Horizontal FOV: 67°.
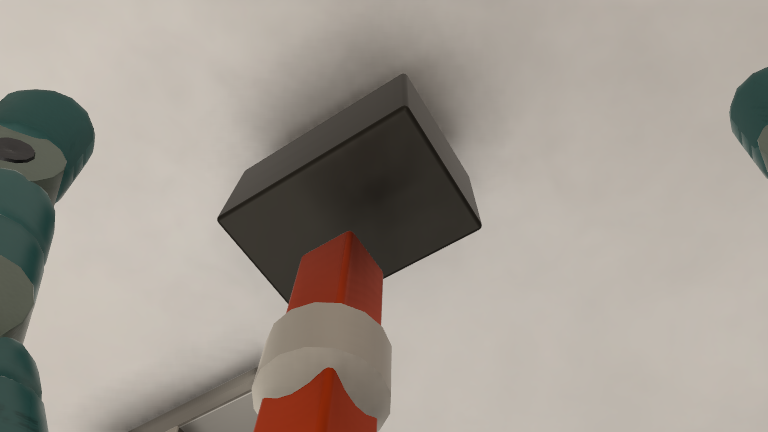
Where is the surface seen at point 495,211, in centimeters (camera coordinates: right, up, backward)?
(6.0, 0.2, -31.2)

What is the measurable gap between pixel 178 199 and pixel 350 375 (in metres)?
0.206

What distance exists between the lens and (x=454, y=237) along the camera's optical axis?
23.3 centimetres

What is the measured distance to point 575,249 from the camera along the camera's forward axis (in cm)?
32.2

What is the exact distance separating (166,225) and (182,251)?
0.018 metres

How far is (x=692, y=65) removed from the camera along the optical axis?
0.897 ft

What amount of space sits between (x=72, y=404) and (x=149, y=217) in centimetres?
16.2

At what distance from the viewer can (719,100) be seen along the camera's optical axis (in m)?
0.281

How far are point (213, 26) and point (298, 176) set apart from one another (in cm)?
9.9

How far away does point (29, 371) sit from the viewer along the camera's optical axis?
0.067 m

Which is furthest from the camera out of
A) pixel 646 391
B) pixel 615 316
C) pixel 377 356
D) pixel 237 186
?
pixel 646 391

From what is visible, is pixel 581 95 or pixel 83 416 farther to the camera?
pixel 83 416

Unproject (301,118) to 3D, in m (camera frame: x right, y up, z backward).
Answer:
(-0.041, 0.049, -0.290)

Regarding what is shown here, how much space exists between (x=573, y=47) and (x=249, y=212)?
166 millimetres

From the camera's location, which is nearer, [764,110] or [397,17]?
[764,110]

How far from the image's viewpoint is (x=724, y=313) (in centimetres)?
34.0

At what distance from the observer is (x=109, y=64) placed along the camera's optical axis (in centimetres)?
27.9

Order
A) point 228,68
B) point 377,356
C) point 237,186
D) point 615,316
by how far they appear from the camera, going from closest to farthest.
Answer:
1. point 377,356
2. point 237,186
3. point 228,68
4. point 615,316

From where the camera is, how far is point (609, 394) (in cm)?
37.1

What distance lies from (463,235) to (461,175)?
0.030 meters

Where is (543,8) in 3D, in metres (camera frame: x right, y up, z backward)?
(0.072, 0.094, -0.263)

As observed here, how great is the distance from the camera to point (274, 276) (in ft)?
0.801
